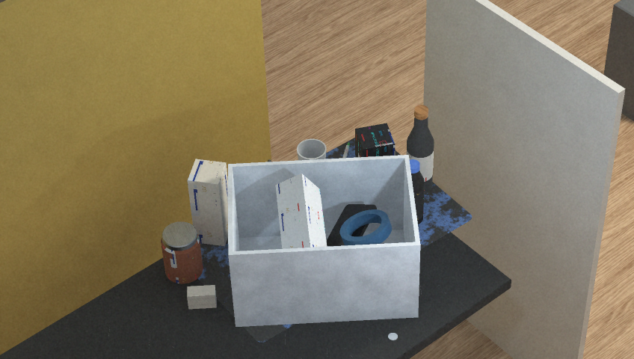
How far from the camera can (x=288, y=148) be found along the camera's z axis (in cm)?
439.5

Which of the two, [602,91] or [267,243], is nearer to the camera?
[602,91]

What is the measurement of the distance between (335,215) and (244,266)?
33.9cm

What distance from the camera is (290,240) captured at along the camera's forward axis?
2966 mm

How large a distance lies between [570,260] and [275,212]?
2.355 ft

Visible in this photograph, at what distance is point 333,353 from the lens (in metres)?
2.987

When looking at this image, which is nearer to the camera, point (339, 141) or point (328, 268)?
point (328, 268)

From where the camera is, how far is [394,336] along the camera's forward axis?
3013 millimetres

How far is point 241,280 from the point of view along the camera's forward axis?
294.5 centimetres

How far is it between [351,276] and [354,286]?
32 mm

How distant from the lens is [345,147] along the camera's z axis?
3.414 meters

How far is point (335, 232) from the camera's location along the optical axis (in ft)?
10.078

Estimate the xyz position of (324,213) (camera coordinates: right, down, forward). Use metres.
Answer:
(0.017, 0.074, 3.180)

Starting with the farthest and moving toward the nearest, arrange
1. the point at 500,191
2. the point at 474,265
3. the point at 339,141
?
the point at 339,141
the point at 500,191
the point at 474,265

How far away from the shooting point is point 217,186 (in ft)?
10.103

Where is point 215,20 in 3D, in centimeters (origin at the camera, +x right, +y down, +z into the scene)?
(-23.2, -36.4, 335.9)

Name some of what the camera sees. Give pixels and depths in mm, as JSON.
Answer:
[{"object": "bottle", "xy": [422, 145], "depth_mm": 3204}]

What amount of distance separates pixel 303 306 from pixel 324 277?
96mm
